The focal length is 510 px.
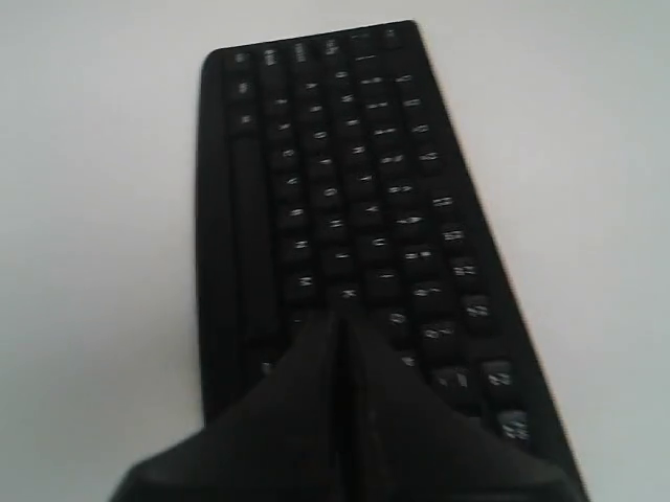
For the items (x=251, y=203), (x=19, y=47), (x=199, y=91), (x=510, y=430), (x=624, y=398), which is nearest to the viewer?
(x=510, y=430)

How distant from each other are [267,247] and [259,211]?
0.85 inches

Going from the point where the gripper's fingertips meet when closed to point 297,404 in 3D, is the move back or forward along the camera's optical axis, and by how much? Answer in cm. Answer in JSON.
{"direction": "back", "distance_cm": 4.5}

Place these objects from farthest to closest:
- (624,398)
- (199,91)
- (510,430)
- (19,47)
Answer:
1. (19,47)
2. (199,91)
3. (624,398)
4. (510,430)

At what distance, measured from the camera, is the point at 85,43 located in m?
0.35

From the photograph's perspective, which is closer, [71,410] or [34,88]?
[71,410]

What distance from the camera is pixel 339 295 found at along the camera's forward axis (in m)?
0.23

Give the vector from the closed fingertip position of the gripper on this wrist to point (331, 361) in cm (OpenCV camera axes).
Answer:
(-0.2, -1.1, -2.9)

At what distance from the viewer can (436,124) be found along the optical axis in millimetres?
285

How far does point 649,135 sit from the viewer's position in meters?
0.29

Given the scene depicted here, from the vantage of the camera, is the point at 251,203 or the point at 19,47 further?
the point at 19,47

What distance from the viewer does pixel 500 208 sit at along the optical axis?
27.2cm

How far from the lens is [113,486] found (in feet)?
0.71

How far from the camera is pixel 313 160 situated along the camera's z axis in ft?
0.90

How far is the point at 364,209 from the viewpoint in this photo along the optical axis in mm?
257

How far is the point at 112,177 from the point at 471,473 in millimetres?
282

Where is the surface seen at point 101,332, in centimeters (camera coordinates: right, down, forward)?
(-11.1, 4.8, 24.8)

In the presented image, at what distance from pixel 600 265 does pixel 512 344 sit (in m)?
0.07

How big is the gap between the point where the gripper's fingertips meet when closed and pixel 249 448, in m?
0.06

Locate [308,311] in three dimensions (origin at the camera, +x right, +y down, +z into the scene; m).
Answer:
(-0.012, 0.036, 0.231)

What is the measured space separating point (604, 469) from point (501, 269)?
3.51 inches

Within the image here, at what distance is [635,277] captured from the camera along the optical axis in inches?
9.83

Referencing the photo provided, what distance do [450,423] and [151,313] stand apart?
21.0 cm

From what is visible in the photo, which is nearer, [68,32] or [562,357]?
[562,357]

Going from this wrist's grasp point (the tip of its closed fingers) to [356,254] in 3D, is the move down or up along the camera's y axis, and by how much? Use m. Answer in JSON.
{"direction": "up", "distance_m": 0.022}

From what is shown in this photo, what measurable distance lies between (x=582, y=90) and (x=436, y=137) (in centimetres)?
10.2

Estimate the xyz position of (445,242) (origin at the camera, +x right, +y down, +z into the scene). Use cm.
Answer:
(5.3, 0.5, 24.4)
